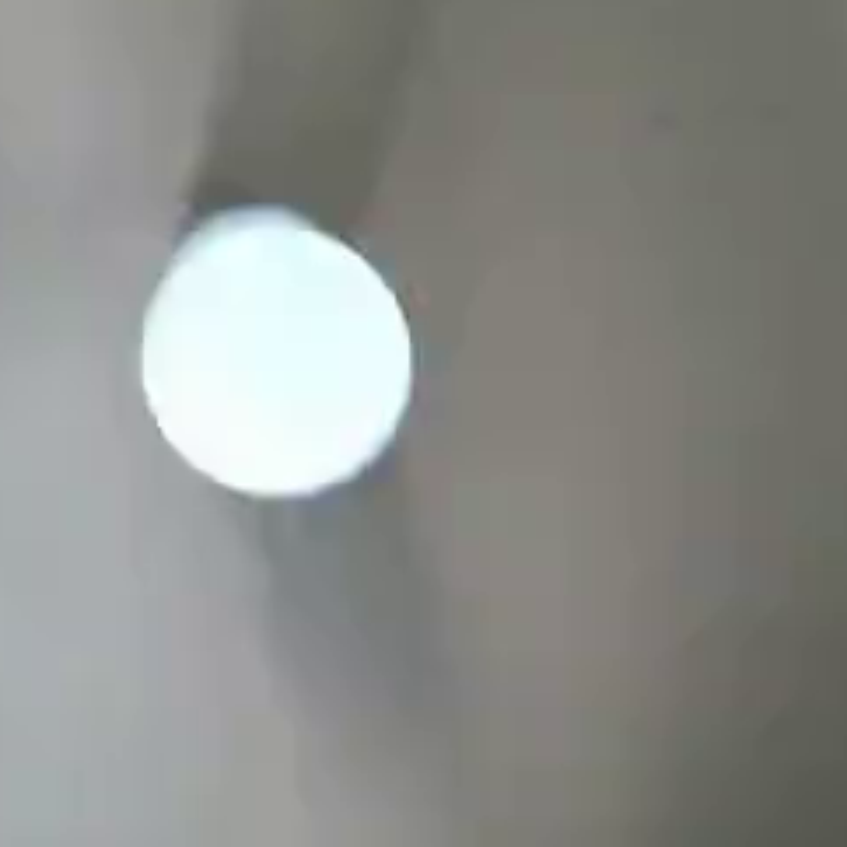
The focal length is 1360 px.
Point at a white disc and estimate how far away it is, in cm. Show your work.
Position in the image: (274, 355)
Edge pixels: (157, 284), (393, 435)
Apparent span = sqrt((393 - 157)^2 + (435 - 284)^2) = 280 px
Real span: about 6.2 cm
Depth = focal length * real span / apparent span = 1360 * 6.2 / 280 = 30.1 cm
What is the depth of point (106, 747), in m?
0.507
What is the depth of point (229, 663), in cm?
50.4
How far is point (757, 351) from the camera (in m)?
0.495
